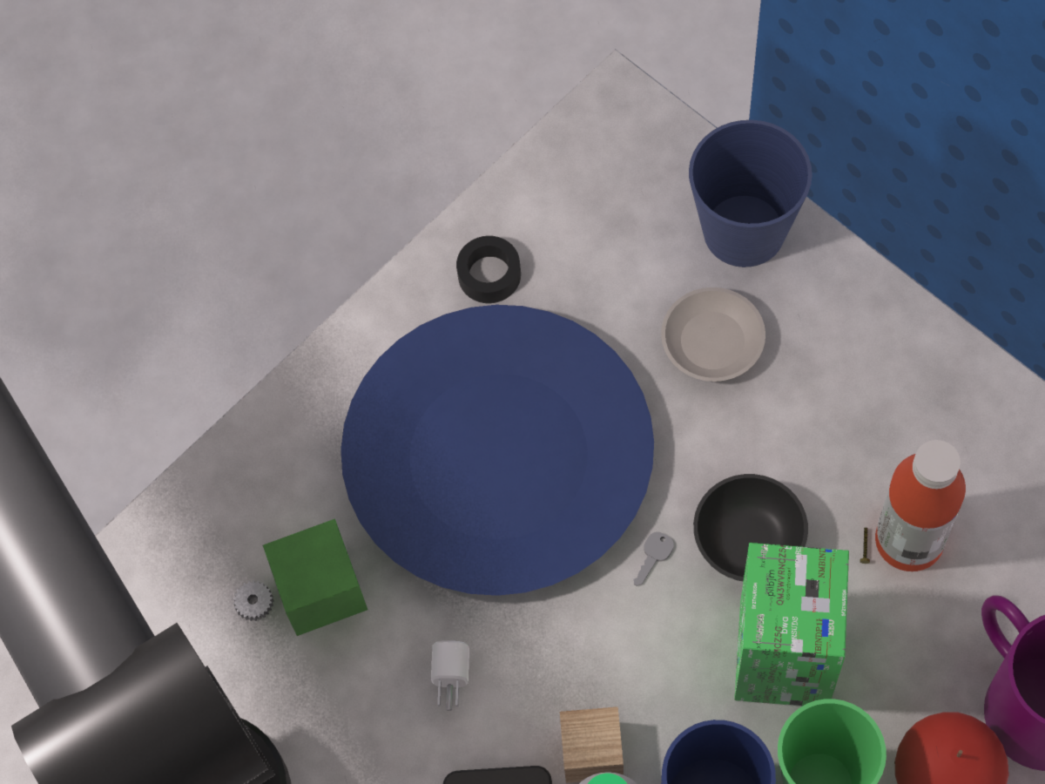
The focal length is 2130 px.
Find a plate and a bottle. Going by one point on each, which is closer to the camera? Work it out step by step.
Plate: at (497, 449), depth ~ 159.8 cm
Bottle: at (920, 507), depth ~ 144.4 cm
Compare the depths: 144.4 < 159.8
Closer: bottle
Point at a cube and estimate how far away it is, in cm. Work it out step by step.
Pixel: (314, 577)
Edge pixels: (298, 532), (331, 623)
Apparent size = sqrt((331 - 298)**2 + (623 - 532)**2) = 97 px
Actual size ~ 7.2 cm
Depth = focal length * actual size / apparent size = 2130 * 7.2 / 97 = 158.1 cm
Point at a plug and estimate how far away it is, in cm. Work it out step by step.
Pixel: (449, 668)
Edge pixels: (450, 641), (450, 710)
Apparent size = 710 - 641 = 69 px
Actual size ~ 4.9 cm
Depth = focal length * actual size / apparent size = 2130 * 4.9 / 69 = 151.3 cm
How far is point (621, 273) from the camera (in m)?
1.657
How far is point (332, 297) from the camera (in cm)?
262.5
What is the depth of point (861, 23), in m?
1.851
